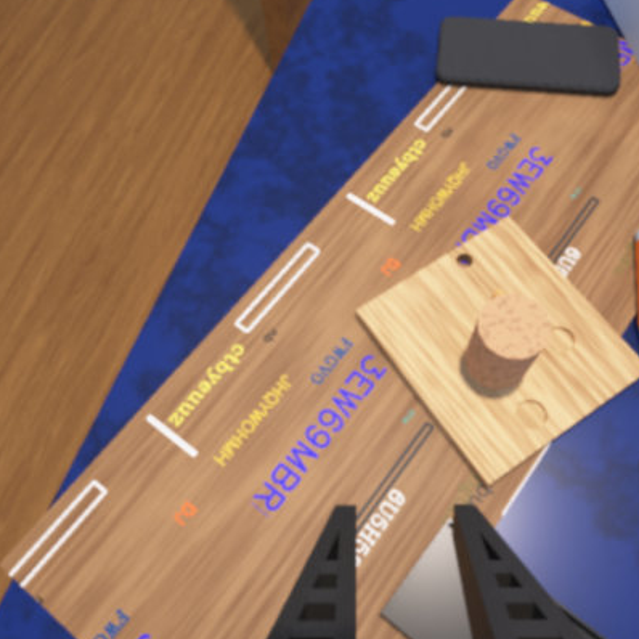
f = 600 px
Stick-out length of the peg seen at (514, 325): 2.0 in
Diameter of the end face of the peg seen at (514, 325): 1.6 in
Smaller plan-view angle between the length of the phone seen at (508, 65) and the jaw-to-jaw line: 7 deg
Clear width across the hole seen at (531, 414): 0.8 in
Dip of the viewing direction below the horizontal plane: 64 deg
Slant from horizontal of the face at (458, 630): 0 deg
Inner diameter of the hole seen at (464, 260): 0.5 in
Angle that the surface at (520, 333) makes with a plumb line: 90 deg
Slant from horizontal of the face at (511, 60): 0 deg
